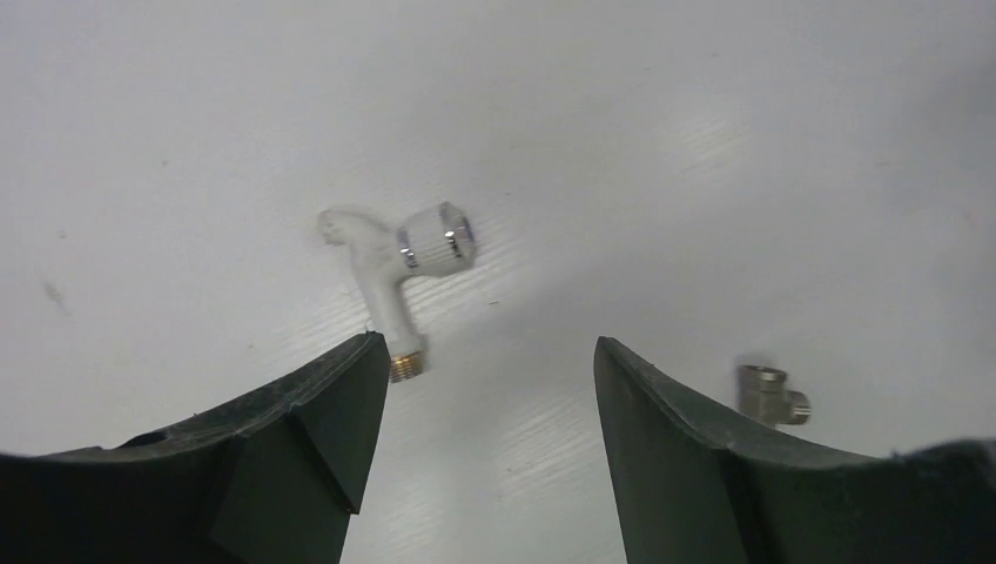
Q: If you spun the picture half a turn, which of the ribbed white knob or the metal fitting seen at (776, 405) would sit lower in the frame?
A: The ribbed white knob.
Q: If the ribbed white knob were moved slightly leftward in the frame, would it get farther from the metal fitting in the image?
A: Yes.
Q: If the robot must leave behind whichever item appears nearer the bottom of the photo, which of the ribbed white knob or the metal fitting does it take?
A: The ribbed white knob.
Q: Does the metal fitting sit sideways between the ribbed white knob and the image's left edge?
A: No.
